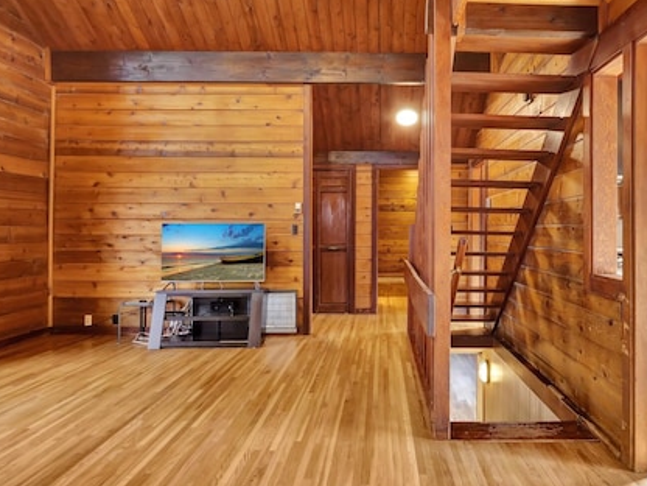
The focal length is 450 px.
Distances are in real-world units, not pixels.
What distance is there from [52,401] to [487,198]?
4997 millimetres

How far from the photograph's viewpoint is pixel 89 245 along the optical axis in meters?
5.78

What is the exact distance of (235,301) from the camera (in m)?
5.35

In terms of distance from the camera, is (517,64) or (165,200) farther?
(165,200)

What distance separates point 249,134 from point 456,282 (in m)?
3.31

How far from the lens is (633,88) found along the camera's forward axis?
6.60 ft

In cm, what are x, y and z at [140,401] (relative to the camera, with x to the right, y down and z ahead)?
(-125, 111, 344)

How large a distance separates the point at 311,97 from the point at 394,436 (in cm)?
412

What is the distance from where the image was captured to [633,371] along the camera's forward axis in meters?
2.03

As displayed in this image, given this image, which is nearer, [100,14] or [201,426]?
[201,426]

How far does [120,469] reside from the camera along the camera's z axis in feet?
7.99

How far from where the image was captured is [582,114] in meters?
2.68

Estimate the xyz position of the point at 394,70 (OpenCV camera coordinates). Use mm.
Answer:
(851, -2020, 5224)

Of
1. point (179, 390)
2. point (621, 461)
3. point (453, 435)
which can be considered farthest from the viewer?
point (179, 390)

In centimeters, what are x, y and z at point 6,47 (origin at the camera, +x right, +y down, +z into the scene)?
(-320, -202, 519)

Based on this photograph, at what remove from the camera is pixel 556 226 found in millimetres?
3176

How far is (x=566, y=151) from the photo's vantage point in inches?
119

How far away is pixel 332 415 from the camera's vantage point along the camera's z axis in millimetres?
2993

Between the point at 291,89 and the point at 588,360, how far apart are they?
4.29m

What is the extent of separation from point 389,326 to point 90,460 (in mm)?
3951

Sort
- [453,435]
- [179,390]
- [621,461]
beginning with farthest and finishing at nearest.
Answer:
1. [179,390]
2. [453,435]
3. [621,461]

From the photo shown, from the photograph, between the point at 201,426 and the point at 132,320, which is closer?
the point at 201,426

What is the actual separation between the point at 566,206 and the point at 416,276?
47.3 inches
